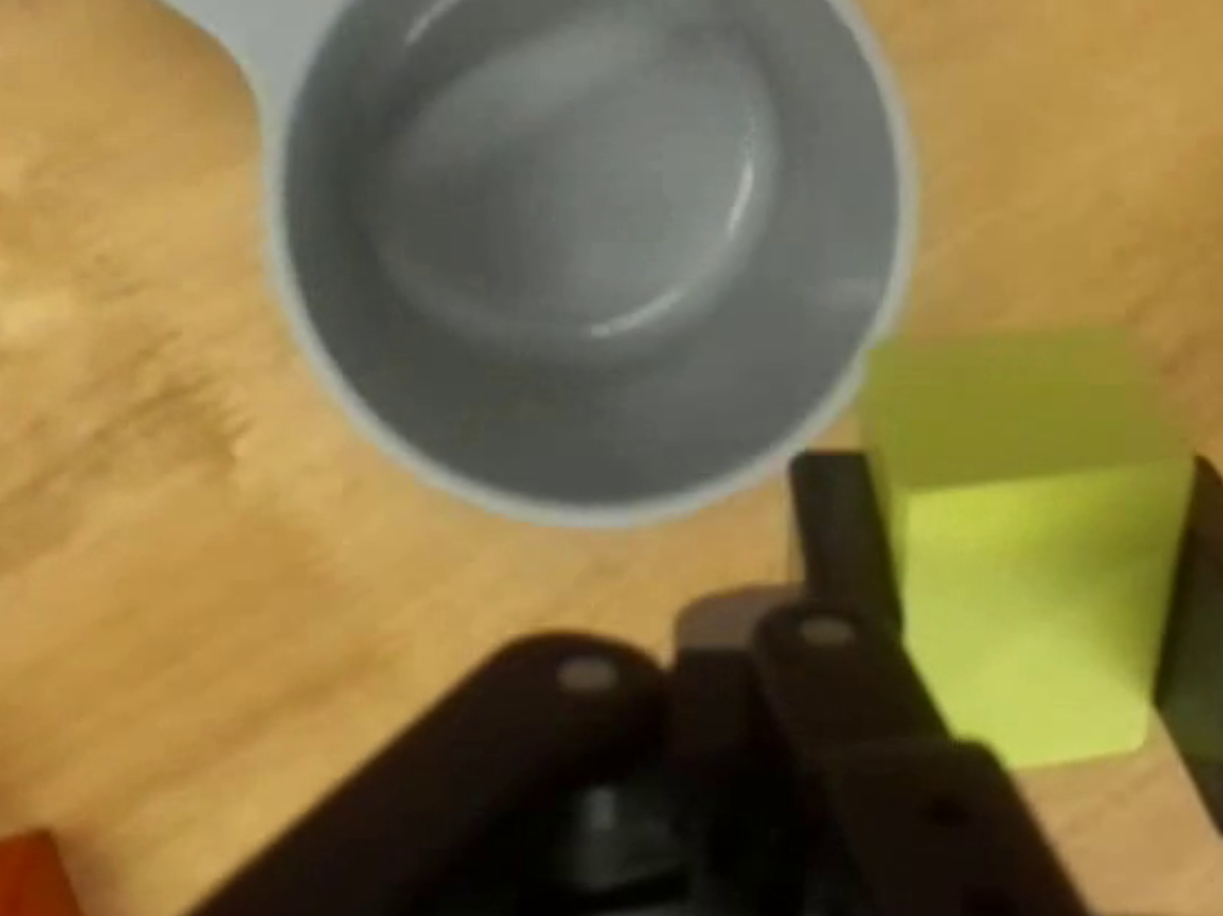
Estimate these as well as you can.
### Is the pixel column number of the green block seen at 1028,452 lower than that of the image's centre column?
No.

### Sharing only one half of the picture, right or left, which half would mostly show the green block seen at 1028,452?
Right.

